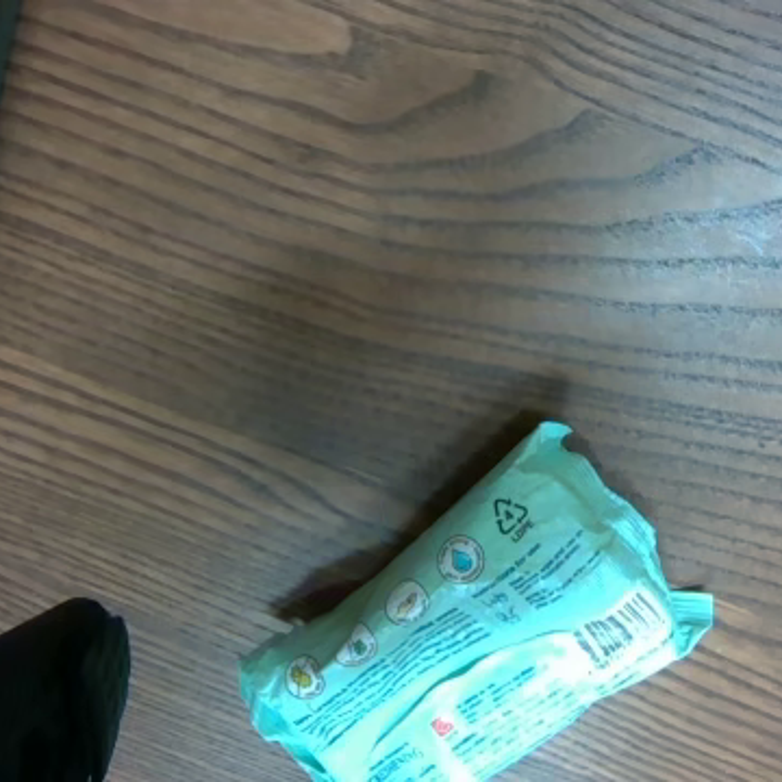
Compute the depth of the barcode label in camera coordinates. Give it in inches. Round it.
Answer:
It's about 8 in away.
Tell the distance of the fingers tips to the green packet. Give it in inches. Round it.
Answer:
The green packet is 4 in away.
For alignment with the barcode label, what lateral step should the arm take (inches)? Round it.
Answer:
2 in right, approximately.
